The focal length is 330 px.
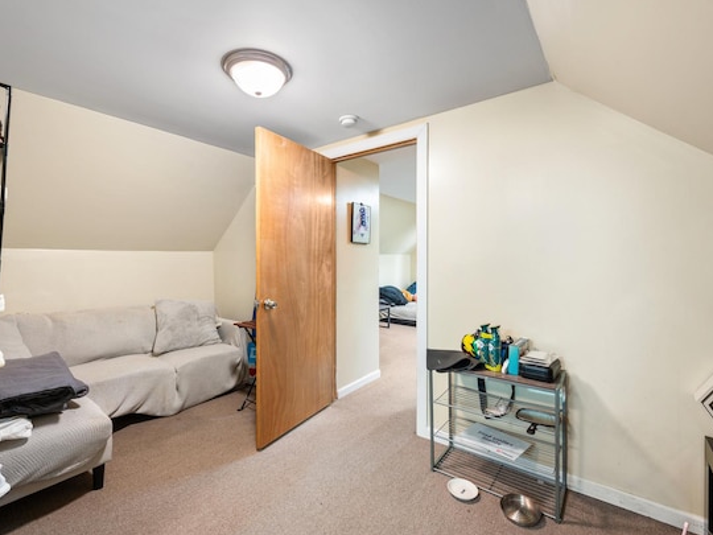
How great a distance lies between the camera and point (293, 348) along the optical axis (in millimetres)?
2353

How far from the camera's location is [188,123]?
228 cm

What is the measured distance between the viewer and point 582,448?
1803 millimetres

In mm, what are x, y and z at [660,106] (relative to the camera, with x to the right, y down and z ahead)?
(1226, -653, 1431)

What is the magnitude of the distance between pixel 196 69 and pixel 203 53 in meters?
0.16

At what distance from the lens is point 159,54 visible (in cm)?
149

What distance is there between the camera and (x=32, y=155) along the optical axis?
2.07 metres

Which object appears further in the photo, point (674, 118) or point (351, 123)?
point (351, 123)

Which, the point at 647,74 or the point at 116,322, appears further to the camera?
the point at 116,322

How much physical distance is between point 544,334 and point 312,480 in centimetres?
151

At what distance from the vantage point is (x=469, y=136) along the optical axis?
6.93 ft

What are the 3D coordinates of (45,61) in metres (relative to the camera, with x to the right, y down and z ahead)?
(-1.48, -0.98, 1.51)

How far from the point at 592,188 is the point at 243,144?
95.3 inches

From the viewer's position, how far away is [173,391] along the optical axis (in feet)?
8.20

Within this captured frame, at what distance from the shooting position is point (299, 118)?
224 centimetres

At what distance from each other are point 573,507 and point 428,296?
4.20 feet

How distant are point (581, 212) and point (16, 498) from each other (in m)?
2.99

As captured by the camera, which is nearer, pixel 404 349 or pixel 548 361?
pixel 548 361

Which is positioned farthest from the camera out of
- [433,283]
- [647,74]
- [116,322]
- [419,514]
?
[116,322]

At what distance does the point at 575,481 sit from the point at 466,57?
2.21 m

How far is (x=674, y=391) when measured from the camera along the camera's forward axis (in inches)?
63.1

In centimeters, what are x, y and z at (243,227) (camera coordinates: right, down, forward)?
(-122, -43, 353)

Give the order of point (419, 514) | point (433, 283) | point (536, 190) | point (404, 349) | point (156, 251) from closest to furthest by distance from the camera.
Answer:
point (419, 514) → point (536, 190) → point (433, 283) → point (156, 251) → point (404, 349)
